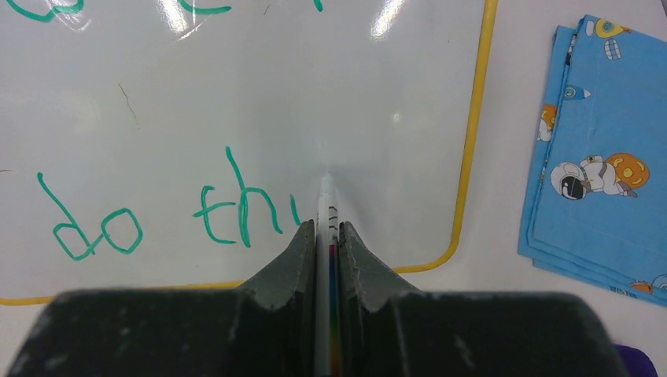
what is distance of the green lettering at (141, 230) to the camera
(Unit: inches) The depth is 8.8 inches.
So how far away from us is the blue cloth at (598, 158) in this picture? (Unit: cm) 30.6 centimeters.
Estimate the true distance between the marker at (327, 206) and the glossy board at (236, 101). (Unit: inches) Around 3.1 inches, point to point.
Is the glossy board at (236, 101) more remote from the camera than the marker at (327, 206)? Yes.
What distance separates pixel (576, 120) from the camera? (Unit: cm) Pixel (576, 120) sits about 32.2 centimeters away.
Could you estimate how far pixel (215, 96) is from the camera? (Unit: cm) I'd estimate 18.2 centimeters.
